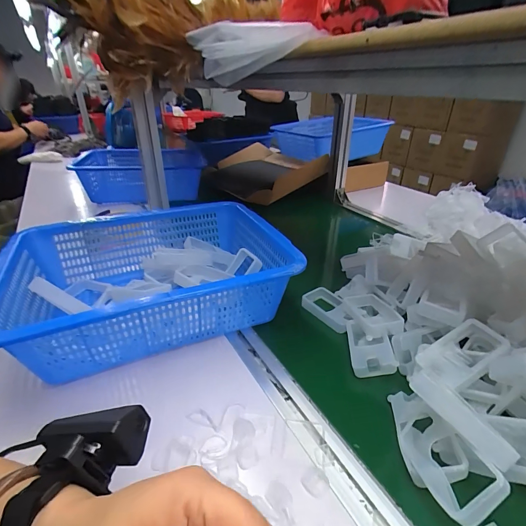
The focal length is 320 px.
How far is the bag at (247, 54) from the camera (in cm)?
44.4
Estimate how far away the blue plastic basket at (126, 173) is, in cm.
108.1
